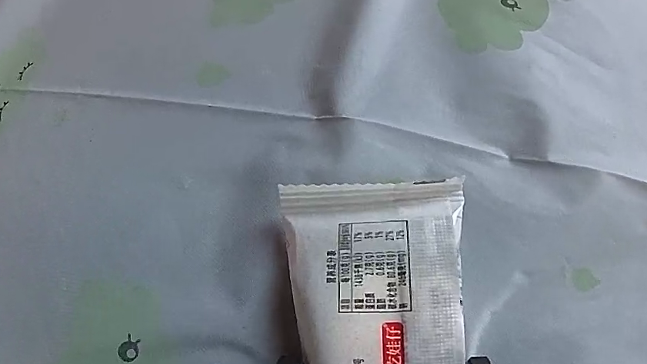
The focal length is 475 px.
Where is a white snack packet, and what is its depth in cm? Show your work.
Position in the image: (384, 346)
Endpoints: (305, 356), (464, 350)
Apparent size = sqrt((464 - 305)**2 + (356 - 350)**2) = 159 px
Physical size ~ 4.0 cm
Distance = focal length * physical size / apparent size = 475 * 4.0 / 159 = 11.9 cm
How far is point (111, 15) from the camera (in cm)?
16.6
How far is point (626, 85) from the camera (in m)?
0.150
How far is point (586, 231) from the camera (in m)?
0.132
